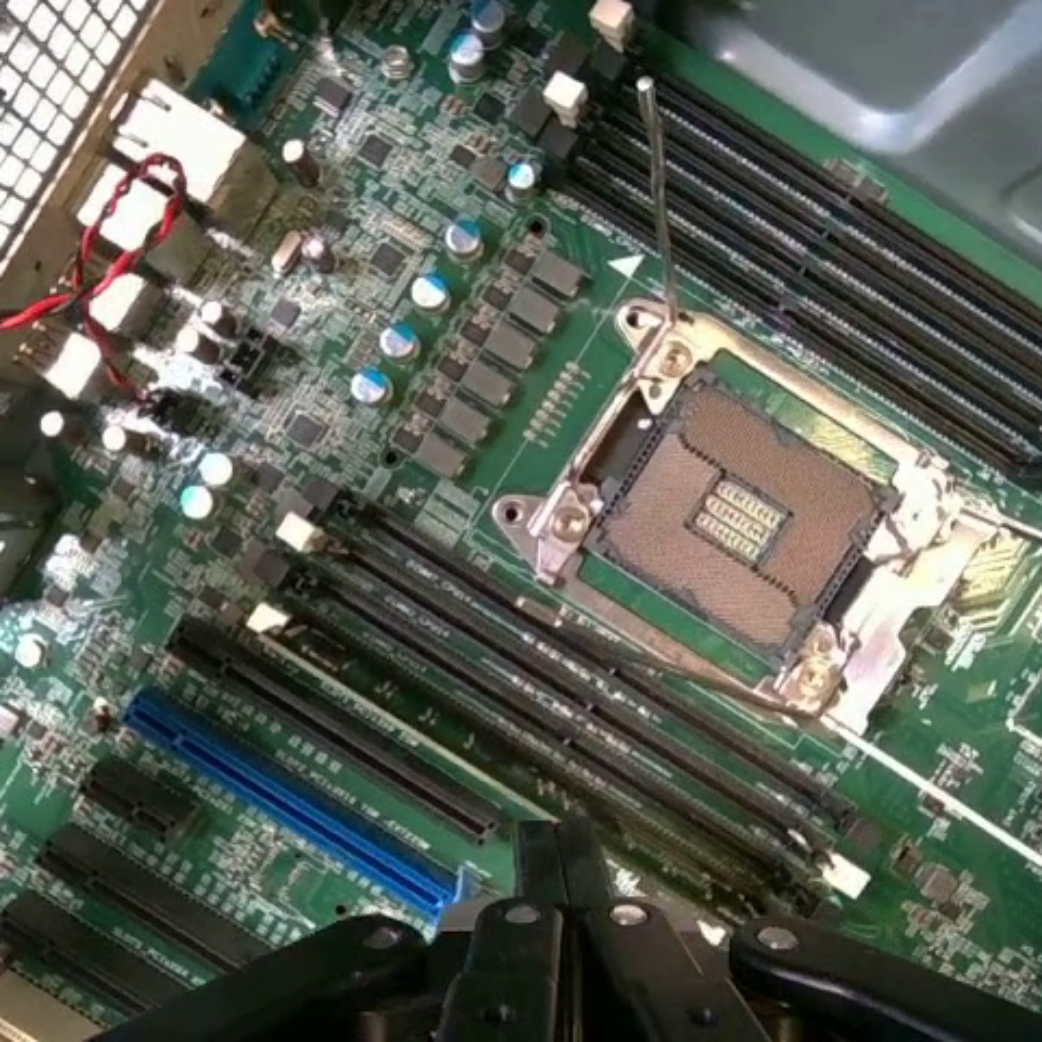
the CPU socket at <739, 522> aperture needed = 5.9 centimeters
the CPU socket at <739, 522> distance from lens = 20.8 centimeters
